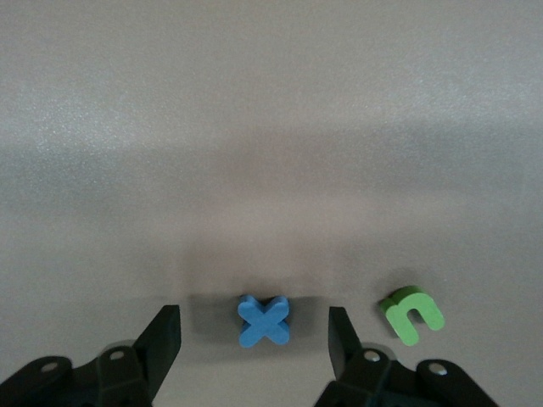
1. I wonder if point column 88, row 49 is further away from the camera than point column 377, row 388.
(1) Yes
(2) No
(1) Yes
2. Depth to point column 267, row 172, please.
(1) 0.149 m
(2) 0.072 m
(3) 0.035 m
(4) 0.308 m
(1) 0.149 m
3. Does the camera see point column 248, row 74 from a shorter distance than point column 471, row 375?
(1) Yes
(2) No
(1) Yes
4. Need depth of point column 173, row 264 from the camera.
(1) 0.057 m
(2) 0.260 m
(3) 0.094 m
(4) 0.156 m
(4) 0.156 m
5. How far is point column 377, row 388 to point column 173, row 264?
(1) 0.412 m
(2) 0.103 m
(3) 0.206 m
(4) 0.825 m
(2) 0.103 m
